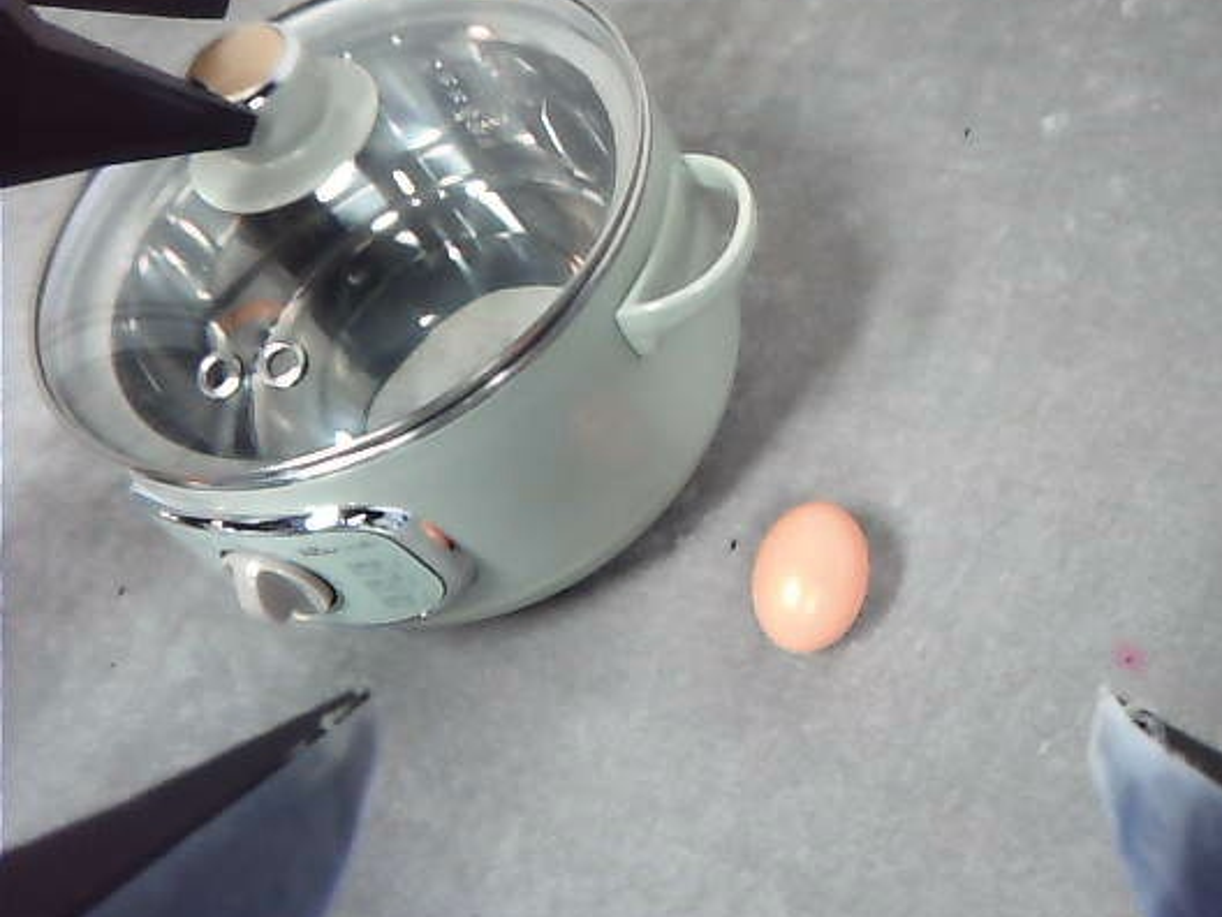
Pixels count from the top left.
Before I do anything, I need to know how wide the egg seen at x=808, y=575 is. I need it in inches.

Approximately 1.7 in.

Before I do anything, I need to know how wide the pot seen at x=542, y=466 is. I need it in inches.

Approximately 8.9 in.

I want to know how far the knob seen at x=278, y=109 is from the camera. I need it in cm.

Approximately 33.2 cm.

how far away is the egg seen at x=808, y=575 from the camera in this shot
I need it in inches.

Approximately 14.8 in.

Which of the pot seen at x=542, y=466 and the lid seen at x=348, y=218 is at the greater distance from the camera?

The lid.

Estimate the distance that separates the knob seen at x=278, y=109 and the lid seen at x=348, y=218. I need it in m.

Approximately 0.124 m.

